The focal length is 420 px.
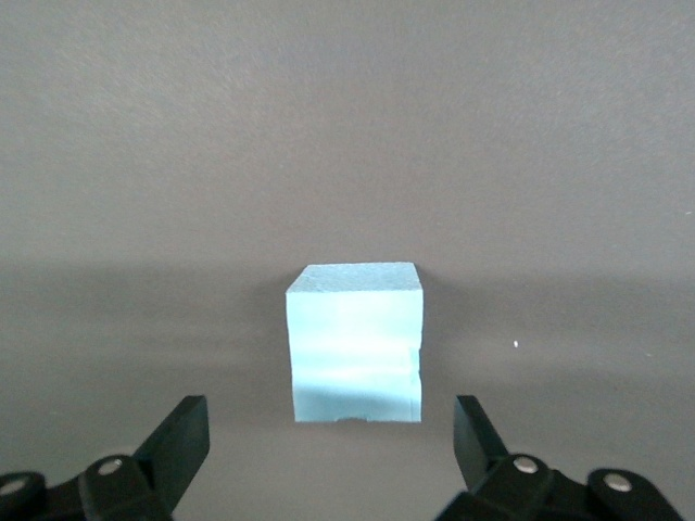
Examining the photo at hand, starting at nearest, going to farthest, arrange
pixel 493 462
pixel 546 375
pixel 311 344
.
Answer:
1. pixel 493 462
2. pixel 311 344
3. pixel 546 375

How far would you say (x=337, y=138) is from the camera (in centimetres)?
22.3

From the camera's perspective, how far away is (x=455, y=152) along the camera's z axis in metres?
0.22

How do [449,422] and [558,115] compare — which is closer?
[558,115]

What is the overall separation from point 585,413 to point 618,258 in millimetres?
92

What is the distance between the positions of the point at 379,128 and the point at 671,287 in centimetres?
18.1

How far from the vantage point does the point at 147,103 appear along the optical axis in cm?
22.5

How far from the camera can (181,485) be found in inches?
5.12

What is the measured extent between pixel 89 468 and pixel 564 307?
22.7 cm

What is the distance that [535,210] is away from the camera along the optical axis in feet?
0.74

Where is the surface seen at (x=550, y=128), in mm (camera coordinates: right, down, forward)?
(103, -69, 216)

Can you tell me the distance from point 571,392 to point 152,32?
0.30 m

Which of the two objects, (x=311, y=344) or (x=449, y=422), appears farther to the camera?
(x=449, y=422)

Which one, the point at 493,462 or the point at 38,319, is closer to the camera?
the point at 493,462

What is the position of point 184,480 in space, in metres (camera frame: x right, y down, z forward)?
(-0.052, 0.069, 0.131)

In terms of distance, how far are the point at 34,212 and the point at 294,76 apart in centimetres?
16.9

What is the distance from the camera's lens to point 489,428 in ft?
0.41

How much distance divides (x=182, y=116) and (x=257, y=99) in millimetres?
42

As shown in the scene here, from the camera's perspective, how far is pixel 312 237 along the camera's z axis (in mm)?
234

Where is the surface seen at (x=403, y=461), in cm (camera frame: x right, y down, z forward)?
(3.2, 12.2, 25.6)

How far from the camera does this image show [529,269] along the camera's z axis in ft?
0.76

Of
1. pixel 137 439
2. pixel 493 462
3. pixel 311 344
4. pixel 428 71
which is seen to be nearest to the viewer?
pixel 493 462

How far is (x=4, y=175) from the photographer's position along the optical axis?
23.7cm
